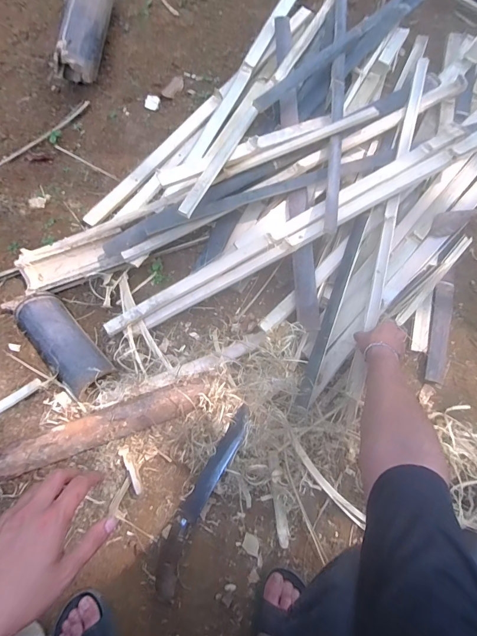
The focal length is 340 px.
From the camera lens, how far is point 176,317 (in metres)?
0.78

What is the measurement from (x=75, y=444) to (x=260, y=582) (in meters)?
0.42

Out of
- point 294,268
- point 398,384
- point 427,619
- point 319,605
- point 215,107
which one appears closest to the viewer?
point 427,619

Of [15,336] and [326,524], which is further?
[15,336]

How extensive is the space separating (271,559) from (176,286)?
568 millimetres

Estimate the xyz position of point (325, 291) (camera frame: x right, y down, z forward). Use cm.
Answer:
(19.8, -6.0, 76.8)

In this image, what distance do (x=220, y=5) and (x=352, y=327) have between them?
3.641 feet

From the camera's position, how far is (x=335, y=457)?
67.8cm

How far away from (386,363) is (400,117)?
0.62 m

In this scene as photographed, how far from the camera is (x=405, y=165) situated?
73.3cm

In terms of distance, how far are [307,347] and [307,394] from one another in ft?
0.38

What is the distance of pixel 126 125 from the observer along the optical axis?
0.95m

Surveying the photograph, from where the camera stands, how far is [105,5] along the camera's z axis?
94.2 cm

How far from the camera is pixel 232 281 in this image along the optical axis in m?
0.75

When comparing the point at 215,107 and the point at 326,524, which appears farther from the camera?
the point at 215,107

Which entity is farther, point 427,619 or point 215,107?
point 215,107

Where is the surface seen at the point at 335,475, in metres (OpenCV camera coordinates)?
(0.195, 0.317, 0.682)

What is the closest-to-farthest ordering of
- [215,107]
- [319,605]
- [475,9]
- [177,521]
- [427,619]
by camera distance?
[427,619]
[319,605]
[177,521]
[215,107]
[475,9]

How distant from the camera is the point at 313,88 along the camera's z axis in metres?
0.88

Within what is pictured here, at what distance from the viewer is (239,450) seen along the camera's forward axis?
2.145ft

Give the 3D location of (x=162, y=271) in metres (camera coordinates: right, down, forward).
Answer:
(-0.183, -0.111, 0.810)

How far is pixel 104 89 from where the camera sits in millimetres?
965

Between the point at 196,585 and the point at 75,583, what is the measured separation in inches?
8.57
